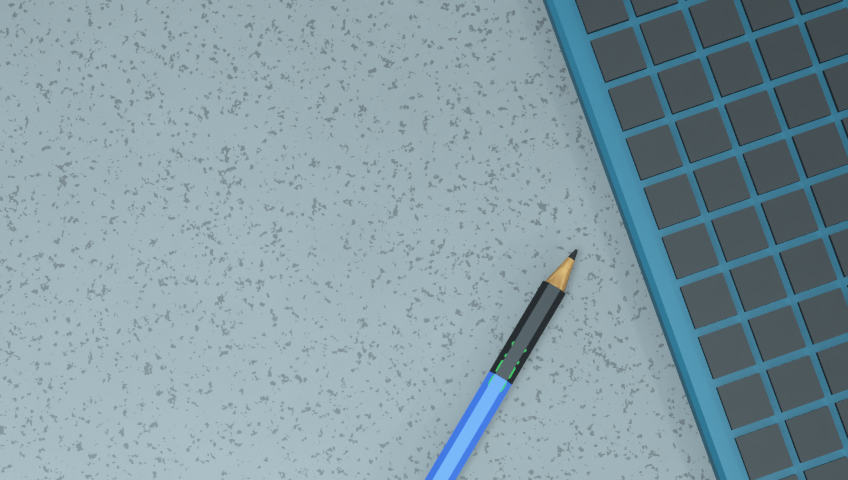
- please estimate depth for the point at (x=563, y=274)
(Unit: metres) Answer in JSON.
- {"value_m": 0.742}
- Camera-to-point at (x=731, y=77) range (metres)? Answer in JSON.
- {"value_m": 0.741}
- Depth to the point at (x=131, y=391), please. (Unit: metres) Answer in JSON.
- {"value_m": 0.745}
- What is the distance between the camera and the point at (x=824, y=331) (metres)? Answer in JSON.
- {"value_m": 0.730}
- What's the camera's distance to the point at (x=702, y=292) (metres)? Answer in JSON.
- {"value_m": 0.732}
